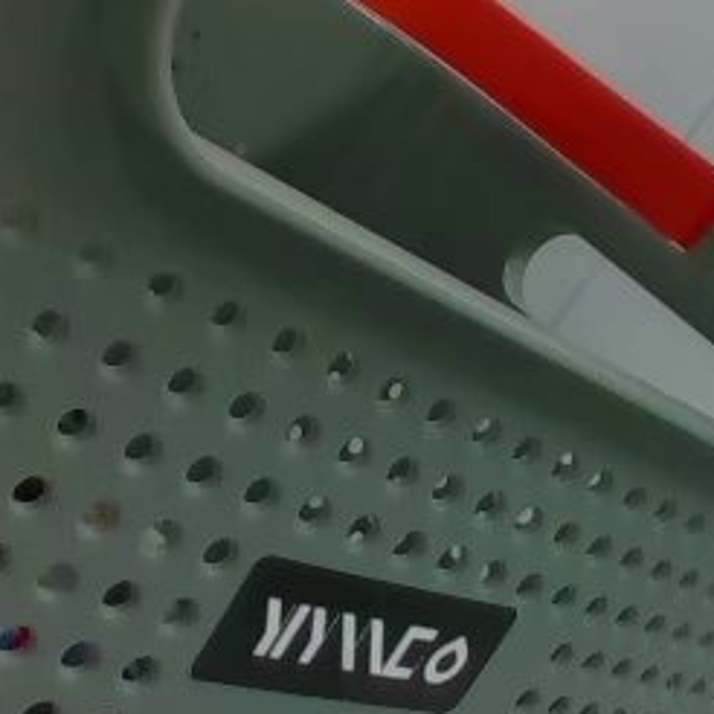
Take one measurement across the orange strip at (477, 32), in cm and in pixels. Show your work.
Physical size ~ 2.1 cm
Endpoints: (454, 64), (499, 4)
Apparent size = sqrt((499 - 454)**2 + (64 - 4)**2) = 75 px
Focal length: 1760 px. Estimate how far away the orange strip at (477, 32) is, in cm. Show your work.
Distance from the camera = focal length * physical size / apparent size = 1760 * 2.1 / 75 = 49.3 cm
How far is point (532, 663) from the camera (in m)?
0.294
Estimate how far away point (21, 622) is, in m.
0.223
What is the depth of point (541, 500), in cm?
26.7
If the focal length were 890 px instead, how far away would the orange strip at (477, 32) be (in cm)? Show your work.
Distance from the camera = focal length * physical size / apparent size = 890 * 2.1 / 75 = 24.9 cm
